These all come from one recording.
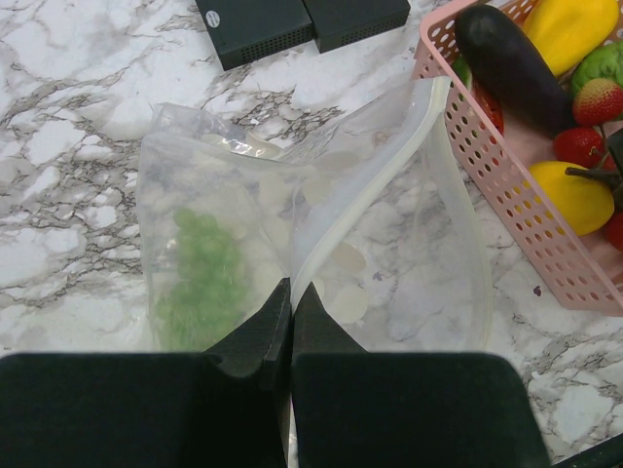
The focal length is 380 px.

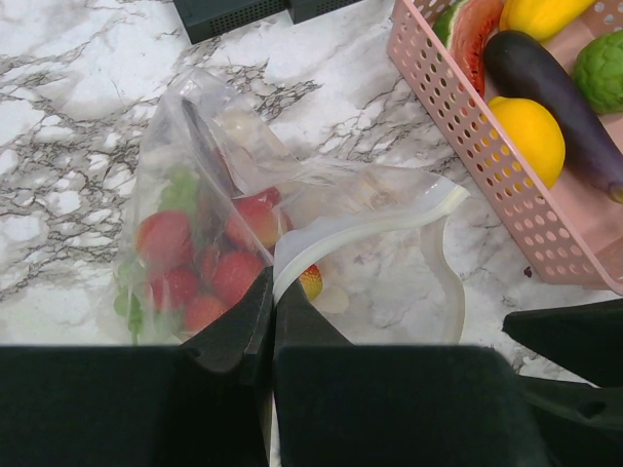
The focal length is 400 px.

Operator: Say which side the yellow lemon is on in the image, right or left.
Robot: Right
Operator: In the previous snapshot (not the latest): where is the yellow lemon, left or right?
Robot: Right
